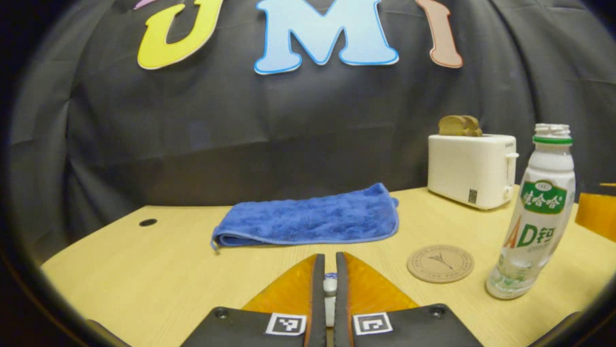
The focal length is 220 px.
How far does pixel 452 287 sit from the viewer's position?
181mm

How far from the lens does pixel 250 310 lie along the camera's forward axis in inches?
2.93

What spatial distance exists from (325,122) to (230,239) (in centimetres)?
37.6

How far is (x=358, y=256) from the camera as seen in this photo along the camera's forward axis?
1.001 feet

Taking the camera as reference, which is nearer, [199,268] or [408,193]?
[199,268]

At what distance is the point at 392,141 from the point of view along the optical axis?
0.542 metres

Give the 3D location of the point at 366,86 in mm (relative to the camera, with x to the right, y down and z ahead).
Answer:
(145, -251, 506)

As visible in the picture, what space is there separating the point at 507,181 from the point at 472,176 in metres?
0.089

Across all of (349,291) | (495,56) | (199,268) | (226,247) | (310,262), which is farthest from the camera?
(495,56)

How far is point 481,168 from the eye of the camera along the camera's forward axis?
0.333 m

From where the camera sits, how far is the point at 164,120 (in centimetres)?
51.9

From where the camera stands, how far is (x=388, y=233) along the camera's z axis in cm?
35.0

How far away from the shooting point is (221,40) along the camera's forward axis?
1.564 ft

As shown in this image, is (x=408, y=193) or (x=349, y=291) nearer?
(x=349, y=291)

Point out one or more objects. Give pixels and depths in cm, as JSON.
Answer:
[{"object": "small white knob", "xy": [330, 284], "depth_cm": 10.3}]

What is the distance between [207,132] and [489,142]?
66.2cm

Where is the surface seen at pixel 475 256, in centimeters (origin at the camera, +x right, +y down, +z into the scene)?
(23.3, 14.1, 22.2)

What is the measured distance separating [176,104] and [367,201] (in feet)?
1.908
